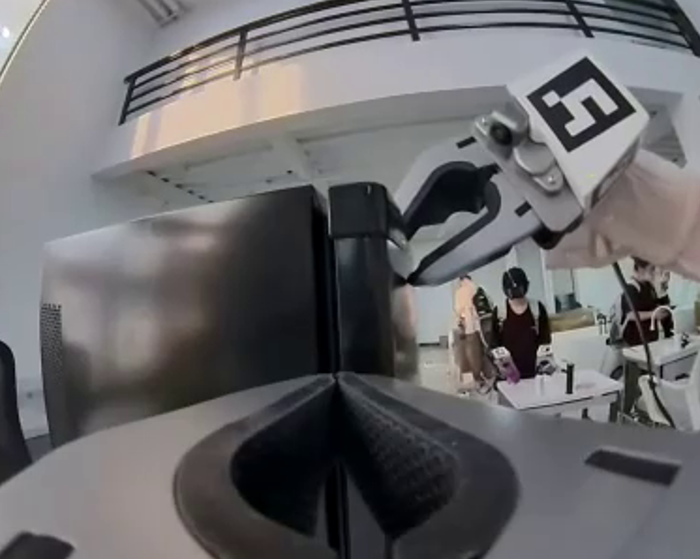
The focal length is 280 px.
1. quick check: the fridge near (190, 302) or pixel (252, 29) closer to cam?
fridge near (190, 302)
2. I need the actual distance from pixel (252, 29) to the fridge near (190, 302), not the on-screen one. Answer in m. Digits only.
3.080
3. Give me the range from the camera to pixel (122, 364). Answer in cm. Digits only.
18.0
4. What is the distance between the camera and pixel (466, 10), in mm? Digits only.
1642
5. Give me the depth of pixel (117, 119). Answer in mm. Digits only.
2241
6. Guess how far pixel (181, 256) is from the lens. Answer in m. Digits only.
0.168
